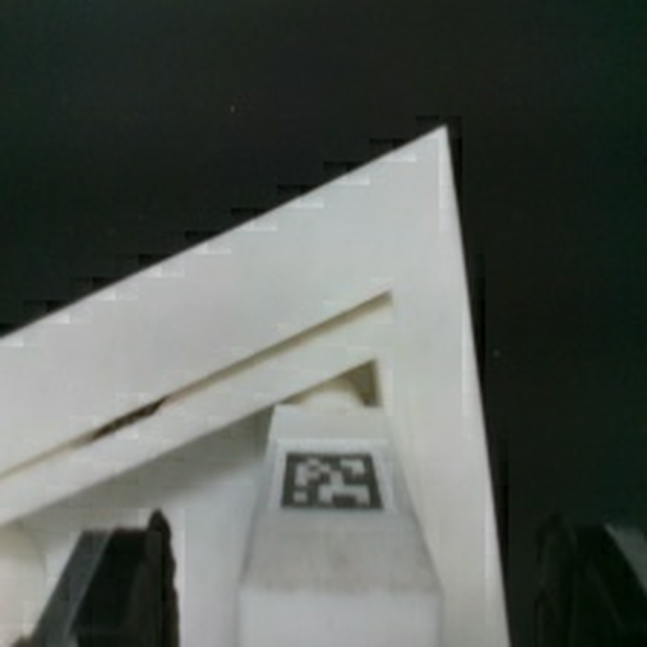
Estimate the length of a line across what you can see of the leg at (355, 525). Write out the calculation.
Physical size ≈ 2.9 cm
Endpoints: (252, 525), (417, 525)
Size in the image = 417 - 252 = 165 px
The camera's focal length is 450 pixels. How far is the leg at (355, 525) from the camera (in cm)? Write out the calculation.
Distance from the camera = focal length × physical size / size in the image = 450 × 2.9 / 165 = 7.9 cm
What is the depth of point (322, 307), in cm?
12.5
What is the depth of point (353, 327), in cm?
12.6
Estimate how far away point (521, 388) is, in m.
0.157
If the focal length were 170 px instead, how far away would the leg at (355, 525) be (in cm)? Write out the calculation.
Distance from the camera = focal length × physical size / size in the image = 170 × 2.9 / 165 = 3.0 cm
